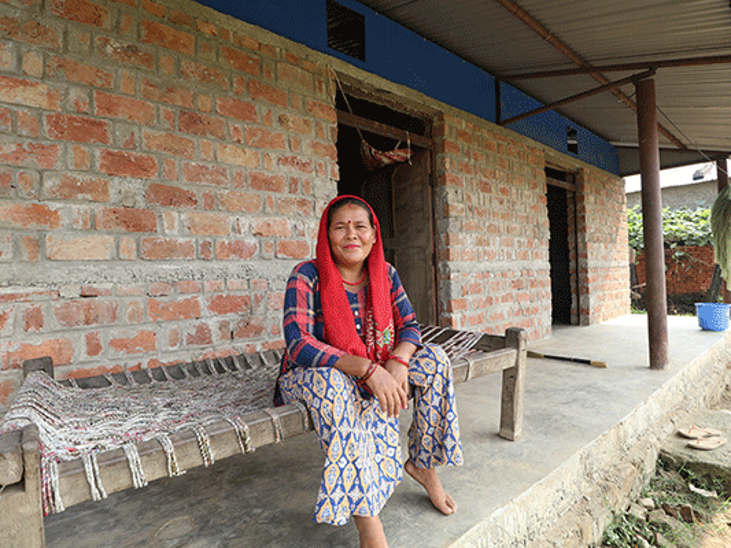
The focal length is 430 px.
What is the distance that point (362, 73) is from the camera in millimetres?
3235

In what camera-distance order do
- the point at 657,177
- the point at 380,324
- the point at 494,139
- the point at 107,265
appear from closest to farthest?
1. the point at 380,324
2. the point at 107,265
3. the point at 657,177
4. the point at 494,139

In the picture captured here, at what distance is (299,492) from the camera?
1.68m

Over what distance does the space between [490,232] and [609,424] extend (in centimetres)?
237

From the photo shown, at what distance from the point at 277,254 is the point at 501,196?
2.73 meters

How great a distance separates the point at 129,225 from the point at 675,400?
3.98 m

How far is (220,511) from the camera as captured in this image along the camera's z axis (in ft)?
5.12

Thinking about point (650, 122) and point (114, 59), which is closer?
point (114, 59)

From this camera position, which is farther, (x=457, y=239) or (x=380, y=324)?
(x=457, y=239)

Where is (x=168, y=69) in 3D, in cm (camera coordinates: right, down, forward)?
(-108, -112, 235)

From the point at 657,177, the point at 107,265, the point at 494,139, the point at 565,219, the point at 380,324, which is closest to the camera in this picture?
the point at 380,324

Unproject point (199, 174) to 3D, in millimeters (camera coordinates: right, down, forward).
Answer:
(-948, -568, 2450)

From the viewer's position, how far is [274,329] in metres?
2.74

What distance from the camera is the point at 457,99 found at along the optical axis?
4008 mm

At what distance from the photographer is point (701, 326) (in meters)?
5.37

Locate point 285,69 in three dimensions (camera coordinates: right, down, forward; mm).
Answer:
(-520, -1340, 2800)

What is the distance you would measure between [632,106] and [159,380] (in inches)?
216

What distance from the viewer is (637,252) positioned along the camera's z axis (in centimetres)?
1052

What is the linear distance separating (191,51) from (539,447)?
2.80 m

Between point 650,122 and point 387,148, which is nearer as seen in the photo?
point 650,122

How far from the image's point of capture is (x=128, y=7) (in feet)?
7.31

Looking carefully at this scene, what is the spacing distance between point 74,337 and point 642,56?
15.4 feet

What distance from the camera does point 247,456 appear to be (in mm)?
2040
